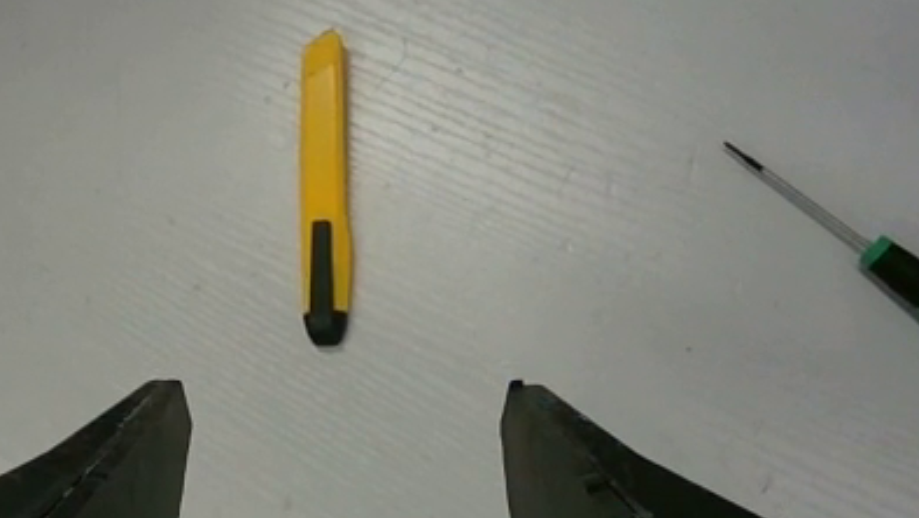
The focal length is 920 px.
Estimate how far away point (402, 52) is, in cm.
30.1
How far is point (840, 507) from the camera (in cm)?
24.8
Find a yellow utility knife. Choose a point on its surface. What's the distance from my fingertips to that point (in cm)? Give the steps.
Where the fingertips would meet: at (339, 403), depth ≈ 14.9 cm
Yellow utility knife: at (325, 66), depth ≈ 29.8 cm
Forward = object depth − fingertip depth = 29.8 − 14.9 = 14.9 cm
Right of the fingertips ≈ -0.5 cm
Down from the fingertips ≈ -8.8 cm
Total distance = √(forward² + right² + down²) = √(14.9² + (-0.5)² + (-8.8)²) = 17.3 cm
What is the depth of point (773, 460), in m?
0.254
